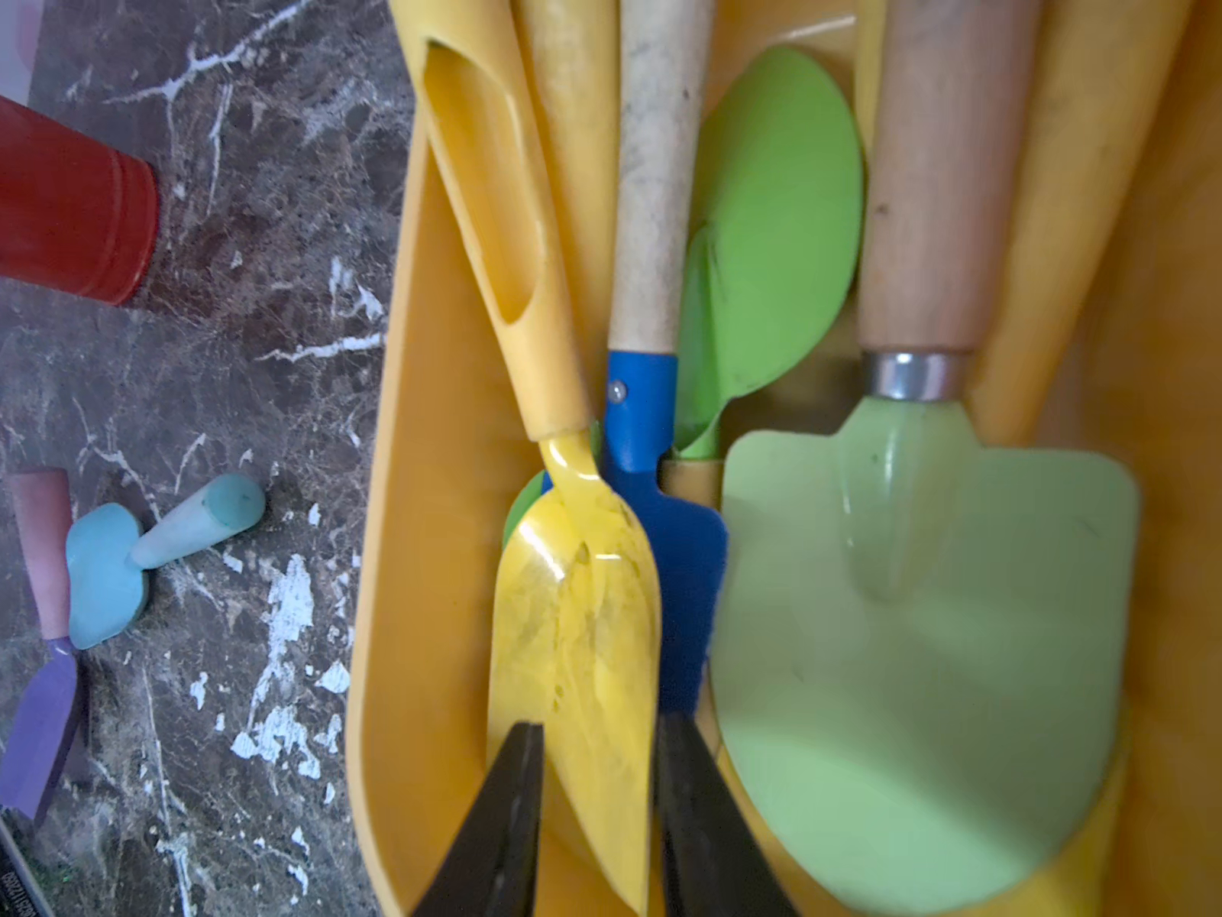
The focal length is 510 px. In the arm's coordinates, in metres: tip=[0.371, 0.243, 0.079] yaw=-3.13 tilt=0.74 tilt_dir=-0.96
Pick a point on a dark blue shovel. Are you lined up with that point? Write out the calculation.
Dark blue shovel: at (688, 541)
Going straight down, the gripper lands at: (639, 713)
Offset right in the image ≈ 0.012 m
Offset up in the image ≈ 0.036 m
Image right, in the arm's axes = (cos(yaw), sin(yaw)) = (cos(-3.13), sin(-3.13)) = (-1.000, -0.012)
Image up, in the arm's axes = (-sin(yaw), cos(yaw)) = (0.012, -1.000)
Move = offset right × image right + offset up × image up = 0.012 × (-1.000, -0.012) + 0.036 × (0.012, -1.000) = (-0.012, -0.036) m
Goal = tip + move = (0.371, 0.243) + (-0.012, -0.036) = (0.359, 0.207) m
Distance to move = √((-0.012)² + (-0.036)²) = 0.038 m
Lined up (within 0.02 m)? 0.038 ≥ 0.02, so no
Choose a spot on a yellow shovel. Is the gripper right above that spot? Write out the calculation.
Yellow shovel: at (577, 604)
Going straight down, the gripper lands at: (639, 713)
Offset right in the image ≈ -0.020 m
Offset up in the image ≈ 0.020 m
Image right, in the arm's axes = (cos(yaw), sin(yaw)) = (cos(-3.13), sin(-3.13)) = (-1.000, -0.012)
Image up, in the arm's axes = (-sin(yaw), cos(yaw)) = (0.012, -1.000)
Move = offset right × image right + offset up × image up = -0.020 × (-1.000, -0.012) + 0.020 × (0.012, -1.000) = (0.020, -0.020) m
Goal = tip + move = (0.371, 0.243) + (0.020, -0.020) = (0.391, 0.223) m
Distance to move = √(0.020² + (-0.020)²) = 0.028 m
Lined up (within 0.02 m)? 0.028 ≥ 0.02, so no
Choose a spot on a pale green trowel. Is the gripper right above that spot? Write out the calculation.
Pale green trowel: at (918, 658)
Going straight down, the gripper lands at: (639, 713)
Offset right in the image ≈ 0.056 m
Offset up in the image ≈ 0.014 m
Image right, in the arm's axes = (cos(yaw), sin(yaw)) = (cos(-3.13), sin(-3.13)) = (-1.000, -0.012)
Image up, in the arm's axes = (-sin(yaw), cos(yaw)) = (0.012, -1.000)
Move = offset right × image right + offset up × image up = 0.056 × (-1.000, -0.012) + 0.014 × (0.012, -1.000) = (-0.056, -0.015) m
Goal = tip + move = (0.371, 0.243) + (-0.056, -0.015) = (0.315, 0.228) m
Distance to move = √((-0.056)² + (-0.015)²) = 0.058 m
Lined up (within 0.02 m)? 0.058 ≥ 0.02, so no
